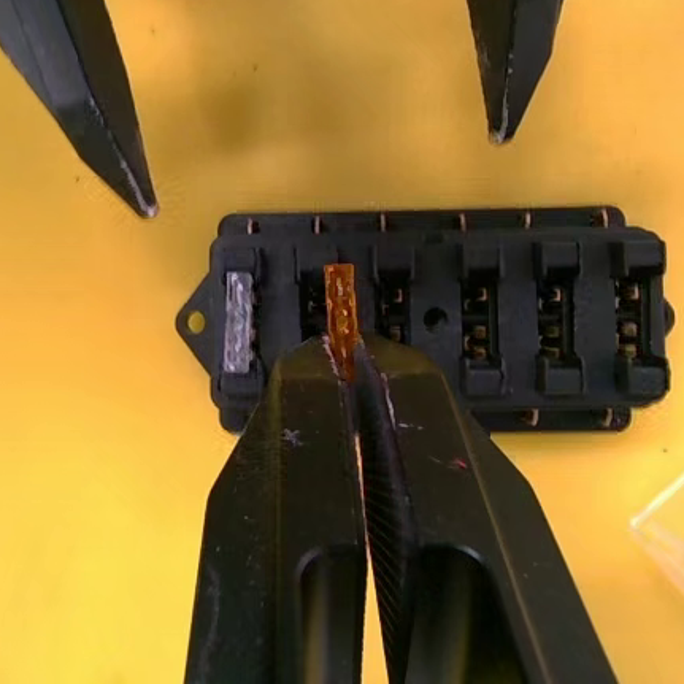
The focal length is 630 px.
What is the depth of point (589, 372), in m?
0.127
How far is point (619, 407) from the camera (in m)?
0.128
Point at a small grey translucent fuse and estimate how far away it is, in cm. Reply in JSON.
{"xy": [240, 280], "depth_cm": 13.3}
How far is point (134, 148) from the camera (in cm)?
11.8
